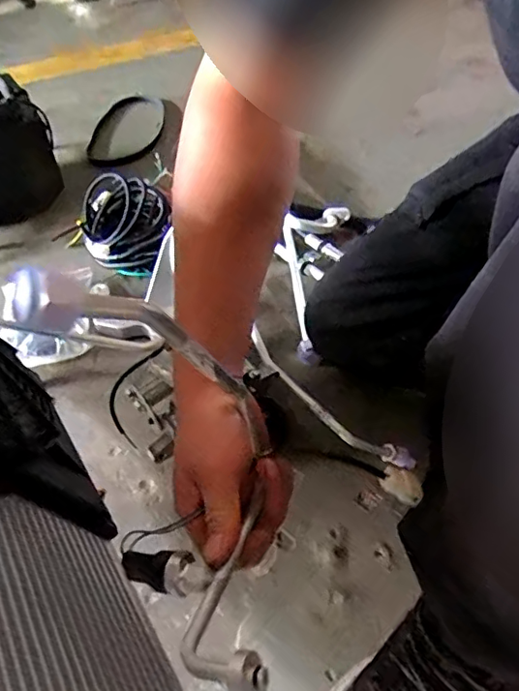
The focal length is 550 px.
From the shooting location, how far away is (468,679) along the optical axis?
0.374 metres

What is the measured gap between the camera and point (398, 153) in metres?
1.109

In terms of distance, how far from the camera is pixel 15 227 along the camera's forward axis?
0.909 metres

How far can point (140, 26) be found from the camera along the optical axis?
64.99 inches

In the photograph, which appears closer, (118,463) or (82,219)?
(118,463)

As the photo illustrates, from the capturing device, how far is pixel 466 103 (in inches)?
44.76

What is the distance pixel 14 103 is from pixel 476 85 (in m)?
0.894

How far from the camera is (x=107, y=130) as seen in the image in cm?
115.9

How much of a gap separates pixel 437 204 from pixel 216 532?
0.363 metres

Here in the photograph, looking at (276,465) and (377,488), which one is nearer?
(276,465)

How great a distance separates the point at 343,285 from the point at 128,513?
33.4cm

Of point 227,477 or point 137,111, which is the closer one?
point 227,477

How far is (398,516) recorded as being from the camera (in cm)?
54.8

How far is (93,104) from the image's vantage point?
4.043ft

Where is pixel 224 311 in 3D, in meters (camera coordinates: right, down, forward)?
(-0.026, -0.025, 0.405)

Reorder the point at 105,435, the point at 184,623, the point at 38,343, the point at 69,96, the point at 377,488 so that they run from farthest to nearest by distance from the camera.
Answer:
the point at 69,96
the point at 38,343
the point at 105,435
the point at 377,488
the point at 184,623

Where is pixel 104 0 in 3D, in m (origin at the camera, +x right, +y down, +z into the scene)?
(-0.481, -1.067, 1.694)

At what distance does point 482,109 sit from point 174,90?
0.695 metres

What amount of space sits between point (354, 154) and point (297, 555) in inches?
31.88

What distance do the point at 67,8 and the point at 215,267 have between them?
177.9 centimetres

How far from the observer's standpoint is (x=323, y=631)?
48.6 centimetres

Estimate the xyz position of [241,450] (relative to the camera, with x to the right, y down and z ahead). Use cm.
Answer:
(-1.2, 7.1, 37.2)

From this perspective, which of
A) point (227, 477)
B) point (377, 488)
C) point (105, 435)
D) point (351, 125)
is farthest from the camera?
point (351, 125)
